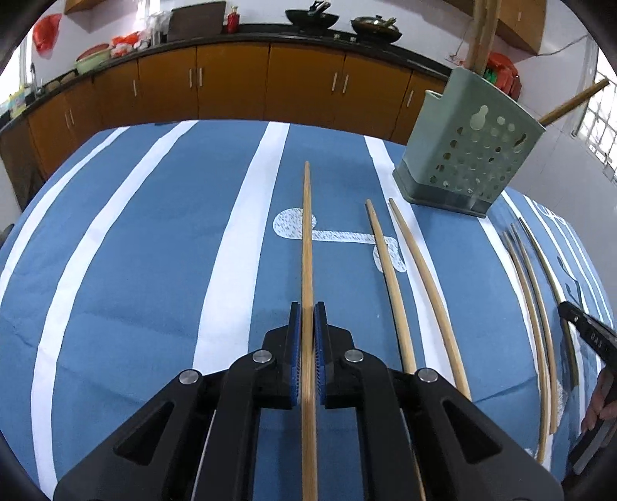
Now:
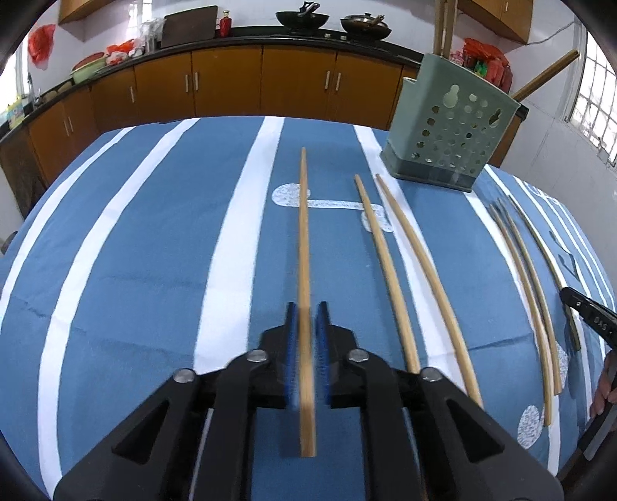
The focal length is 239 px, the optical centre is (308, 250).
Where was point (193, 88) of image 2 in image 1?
[197, 84]
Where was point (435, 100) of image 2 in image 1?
[462, 121]
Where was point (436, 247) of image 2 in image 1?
[450, 288]
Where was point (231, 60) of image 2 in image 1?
[237, 57]
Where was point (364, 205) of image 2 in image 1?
[376, 238]
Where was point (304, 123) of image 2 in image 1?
[310, 132]
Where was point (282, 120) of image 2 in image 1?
[287, 126]
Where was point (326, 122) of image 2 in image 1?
[334, 132]
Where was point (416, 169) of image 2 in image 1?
[432, 194]
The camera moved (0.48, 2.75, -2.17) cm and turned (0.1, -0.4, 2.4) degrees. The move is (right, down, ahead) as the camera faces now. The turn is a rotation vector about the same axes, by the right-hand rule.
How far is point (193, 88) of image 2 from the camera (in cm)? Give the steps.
In image 1: (197, 84)
Lens distortion: too large to triangulate
Depth ≈ 95.7 cm
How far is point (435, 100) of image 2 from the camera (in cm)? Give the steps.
In image 1: (462, 121)
Lens distortion: too large to triangulate
Depth ≈ 16.5 cm
